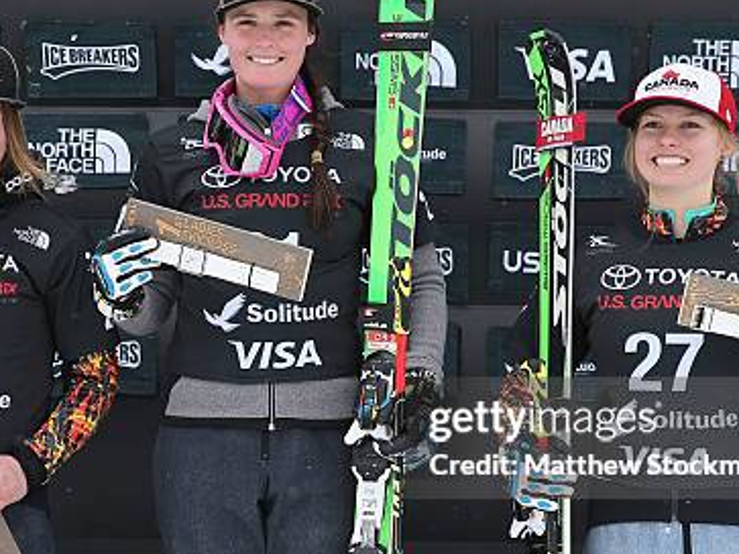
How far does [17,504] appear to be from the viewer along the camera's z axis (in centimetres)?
670

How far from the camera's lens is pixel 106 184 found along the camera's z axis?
8213 mm

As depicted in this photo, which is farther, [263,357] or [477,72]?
[477,72]

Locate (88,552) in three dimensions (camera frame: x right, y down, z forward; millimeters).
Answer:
(-791, 777, 8321)

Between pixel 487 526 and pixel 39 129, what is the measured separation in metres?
1.67

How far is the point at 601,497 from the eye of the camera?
6797 mm

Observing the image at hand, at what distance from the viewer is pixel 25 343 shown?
6766 mm

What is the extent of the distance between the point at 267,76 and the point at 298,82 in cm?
23

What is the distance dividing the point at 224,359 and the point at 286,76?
0.67 m

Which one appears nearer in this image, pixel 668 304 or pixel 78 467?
pixel 668 304

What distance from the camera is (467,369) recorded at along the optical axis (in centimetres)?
824

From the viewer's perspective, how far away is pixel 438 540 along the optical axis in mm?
8307

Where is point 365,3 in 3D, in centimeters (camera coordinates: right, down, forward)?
(-1, -76, 820)

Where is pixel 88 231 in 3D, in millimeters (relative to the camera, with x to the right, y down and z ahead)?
(-703, -115, 7399)

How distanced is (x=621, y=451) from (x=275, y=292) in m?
1.16

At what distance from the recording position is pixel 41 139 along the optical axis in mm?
8170

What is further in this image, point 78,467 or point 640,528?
point 78,467

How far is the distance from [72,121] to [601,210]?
1.48m

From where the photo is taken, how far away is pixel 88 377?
6.77 m

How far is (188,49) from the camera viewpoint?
818 cm

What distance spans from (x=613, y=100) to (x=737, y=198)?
3.09ft
